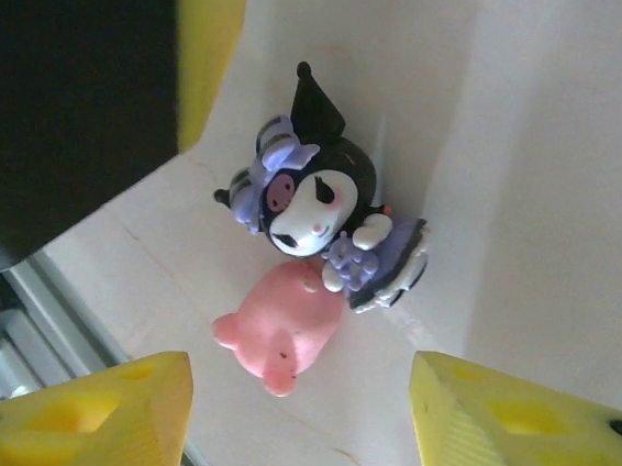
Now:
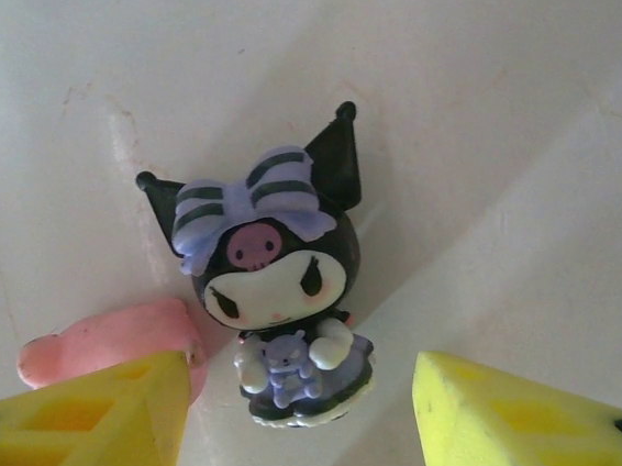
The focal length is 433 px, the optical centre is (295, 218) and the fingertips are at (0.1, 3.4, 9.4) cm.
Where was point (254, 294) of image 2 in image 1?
[295, 222]
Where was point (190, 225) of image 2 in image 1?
[235, 201]
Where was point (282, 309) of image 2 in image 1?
[318, 222]
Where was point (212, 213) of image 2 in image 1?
[243, 186]
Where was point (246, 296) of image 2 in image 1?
[292, 226]
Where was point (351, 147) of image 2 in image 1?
[319, 91]
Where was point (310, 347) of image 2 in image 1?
[352, 239]
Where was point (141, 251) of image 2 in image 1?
[253, 241]
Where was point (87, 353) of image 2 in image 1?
[250, 315]
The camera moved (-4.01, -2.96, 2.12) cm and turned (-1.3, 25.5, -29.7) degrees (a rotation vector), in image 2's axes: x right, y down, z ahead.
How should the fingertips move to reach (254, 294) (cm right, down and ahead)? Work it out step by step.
Same point in image 1: (295, 222)
Lens distortion: small
With the camera's turn undone = (295, 222) rotated by (1.3, -25.5, 29.7) degrees = (99, 159)
Disparity in x = 99 − 254 = -155 px
Pixels from centre = 99 − 295 = -196 px
Depth = (focal length × move right − pixels from centre × move ahead) / disparity = (433 × (-4.01) − (-196) × 2.12) / (-155) = (-1736.33 − (-415.52)) / (-155) = -1320.81 / (-155) = 8.5 cm
Right of the camera = (x − centre x) × depth / focal length = (254 − 295) × 8.5 / 433 = -0.8 cm
Down from the camera = (y − centre y) × depth / focal length = (294 − 218) × 8.5 / 433 = 1.5 cm
Offset = (right, down, depth) − fingertips = (-0.8, 1.5, 8.5) − (0.1, 3.4, 9.4) = (-0.9, -1.9, -0.9) cm
Between the fingers? no
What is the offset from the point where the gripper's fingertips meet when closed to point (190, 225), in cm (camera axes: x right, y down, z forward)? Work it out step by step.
Same point in image 1: (235, 201)
Lens distortion: small
With the camera's turn undone = (235, 201) rotated by (1.3, -25.5, 29.7) degrees = (43, 100)
Disparity in x = 43 − 190 = -147 px
Pixels from centre = 43 − 295 = -252 px
Depth = (focal length × move right − pixels from centre × move ahead) / disparity = (433 × (-4.01) − (-252) × 2.12) / (-147) = (-1736.33 − (-534.24)) / (-147) = -1202.09 / (-147) = 8.2 cm
Right of the camera = (x − centre x) × depth / focal length = (190 − 295) × 8.2 / 433 = -2.0 cm
Down from the camera = (y − centre y) × depth / focal length = (225 − 218) × 8.2 / 433 = 0.1 cm
Offset = (right, down, depth) − fingertips = (-2.0, 0.1, 8.2) − (0.1, 3.4, 9.4) = (-2.1, -3.3, -1.2) cm
Between the fingers? no
